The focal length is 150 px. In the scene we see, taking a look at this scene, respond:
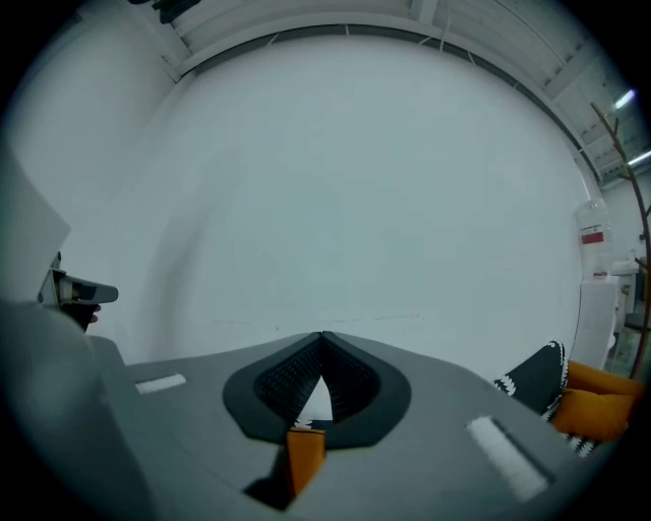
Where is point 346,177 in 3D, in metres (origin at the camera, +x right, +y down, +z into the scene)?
(0.054, -0.198, 0.349)

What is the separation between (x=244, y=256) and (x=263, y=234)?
7.5cm

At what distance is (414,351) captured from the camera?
11.78 inches

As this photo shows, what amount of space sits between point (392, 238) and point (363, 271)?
0.322ft

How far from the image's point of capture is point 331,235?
341 millimetres

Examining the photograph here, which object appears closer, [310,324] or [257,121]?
[310,324]

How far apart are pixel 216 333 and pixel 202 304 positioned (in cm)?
8.8

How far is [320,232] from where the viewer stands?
1.128ft

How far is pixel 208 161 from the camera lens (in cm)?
39.9

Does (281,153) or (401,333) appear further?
(281,153)

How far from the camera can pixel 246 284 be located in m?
0.351

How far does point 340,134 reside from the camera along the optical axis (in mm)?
362

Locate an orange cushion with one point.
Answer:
(601,402)

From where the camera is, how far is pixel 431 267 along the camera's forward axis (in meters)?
0.312

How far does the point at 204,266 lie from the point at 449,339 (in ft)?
2.193

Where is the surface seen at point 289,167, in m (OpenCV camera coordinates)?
(-0.092, -0.240, 0.366)

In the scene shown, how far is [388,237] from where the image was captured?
0.328 meters
